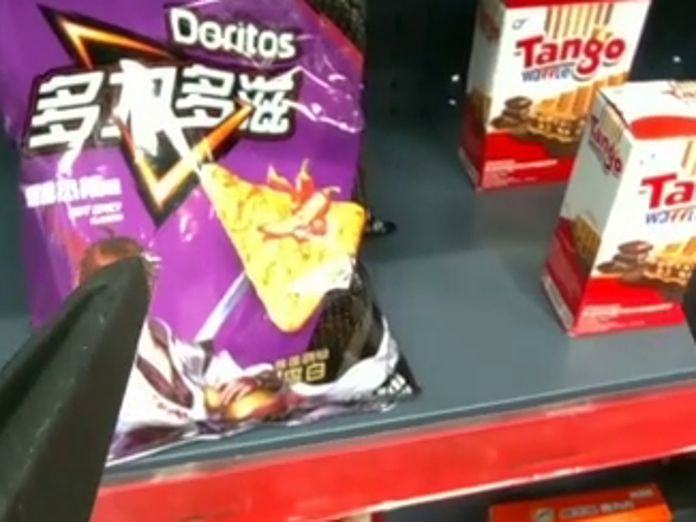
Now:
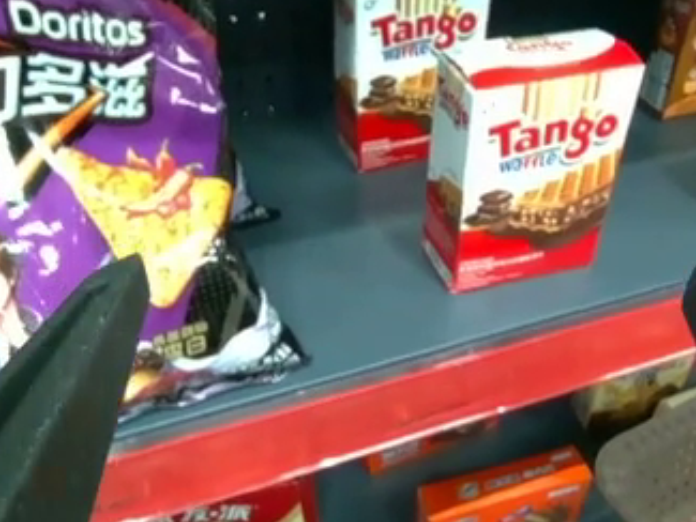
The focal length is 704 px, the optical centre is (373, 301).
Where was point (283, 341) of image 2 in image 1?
[398, 372]
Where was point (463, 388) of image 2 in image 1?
[573, 438]
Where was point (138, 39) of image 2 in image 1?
[287, 52]
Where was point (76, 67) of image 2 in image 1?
[226, 79]
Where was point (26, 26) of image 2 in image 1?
[184, 35]
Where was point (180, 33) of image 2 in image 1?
[330, 47]
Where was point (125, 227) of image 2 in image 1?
[260, 249]
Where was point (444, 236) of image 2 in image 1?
[570, 276]
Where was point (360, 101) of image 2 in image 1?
[492, 120]
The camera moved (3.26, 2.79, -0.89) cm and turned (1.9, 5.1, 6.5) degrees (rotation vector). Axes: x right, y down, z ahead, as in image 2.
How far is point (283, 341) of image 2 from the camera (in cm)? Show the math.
In image 1: (398, 372)
Lens distortion: small
With the camera's turn undone = (398, 372) rotated by (-1.9, -5.1, -6.5) degrees = (345, 396)
Shift in x = 345 − 283 = 62 px
Pixels from centre = 345 − 373 = -28 px
Depth = (focal length × move right − pixels from centre × move ahead) ÷ shift = (704 × 3.26 − (-28) × (-0.89)) ÷ 62 = (2295.04 − 24.92) ÷ 62 = 2270.12 ÷ 62 = 36.6 cm
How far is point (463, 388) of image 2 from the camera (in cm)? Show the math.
In image 1: (573, 438)
Lens distortion: small
With the camera's turn undone = (573, 438) rotated by (-1.9, -5.1, -6.5) degrees = (523, 439)
Shift in x = 523 − 463 = 60 px
Pixels from centre = 523 − 373 = 150 px
Depth = (focal length × move right − pixels from centre × move ahead) ÷ shift = (704 × 3.26 − 150 × (-0.89)) ÷ 60 = (2295.04 − (-133.5)) ÷ 60 = 2428.54 ÷ 60 = 40.5 cm
